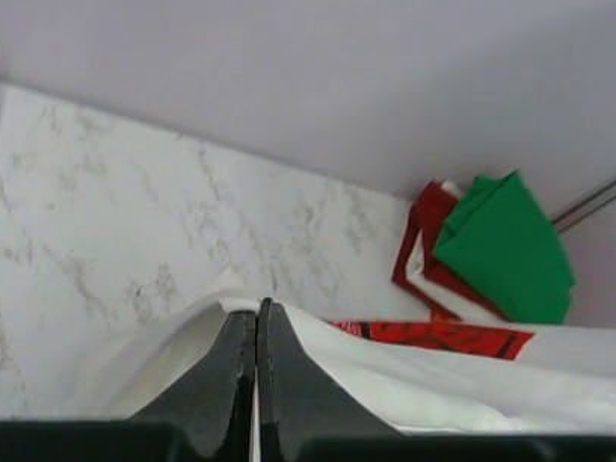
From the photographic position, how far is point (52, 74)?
73.3 cm

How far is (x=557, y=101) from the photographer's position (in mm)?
869

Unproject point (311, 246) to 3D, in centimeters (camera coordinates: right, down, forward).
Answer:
(0.4, 2.3, 86.2)

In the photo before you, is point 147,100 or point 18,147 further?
point 147,100

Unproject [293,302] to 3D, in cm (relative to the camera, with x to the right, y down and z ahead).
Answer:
(-2.0, 9.6, 79.1)

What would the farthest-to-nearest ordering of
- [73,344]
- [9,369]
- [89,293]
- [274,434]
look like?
[89,293], [73,344], [9,369], [274,434]

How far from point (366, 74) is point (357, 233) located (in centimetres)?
25.1

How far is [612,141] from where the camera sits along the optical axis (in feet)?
3.129

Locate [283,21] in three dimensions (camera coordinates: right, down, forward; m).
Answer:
(-0.030, -0.249, 0.706)

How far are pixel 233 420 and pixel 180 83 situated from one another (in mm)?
742

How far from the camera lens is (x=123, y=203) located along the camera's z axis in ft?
2.394

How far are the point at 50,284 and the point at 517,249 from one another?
641 millimetres

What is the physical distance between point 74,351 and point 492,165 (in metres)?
0.698

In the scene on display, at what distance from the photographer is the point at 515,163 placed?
0.979 meters

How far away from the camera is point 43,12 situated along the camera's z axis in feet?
2.162

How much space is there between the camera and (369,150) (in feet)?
3.015

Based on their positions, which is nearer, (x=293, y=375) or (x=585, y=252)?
(x=293, y=375)

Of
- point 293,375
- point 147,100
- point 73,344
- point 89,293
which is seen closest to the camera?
point 293,375

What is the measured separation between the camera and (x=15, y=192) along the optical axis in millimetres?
660

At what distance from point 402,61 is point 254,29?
7.79 inches

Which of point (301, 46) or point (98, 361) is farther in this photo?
point (301, 46)

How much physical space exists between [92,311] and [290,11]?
41.3 cm

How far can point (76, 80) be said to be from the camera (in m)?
0.747
